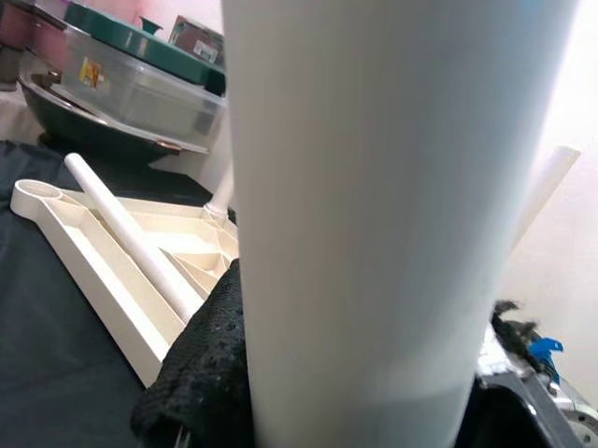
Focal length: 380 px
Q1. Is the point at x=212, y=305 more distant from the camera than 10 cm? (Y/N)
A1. N

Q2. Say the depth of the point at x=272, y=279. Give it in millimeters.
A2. 62 mm

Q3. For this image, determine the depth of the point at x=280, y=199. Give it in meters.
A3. 0.056 m

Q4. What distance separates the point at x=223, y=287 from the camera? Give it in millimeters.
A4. 76 mm

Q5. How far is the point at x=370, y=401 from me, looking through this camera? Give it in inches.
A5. 2.7 in

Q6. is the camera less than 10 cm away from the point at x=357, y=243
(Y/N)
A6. Y

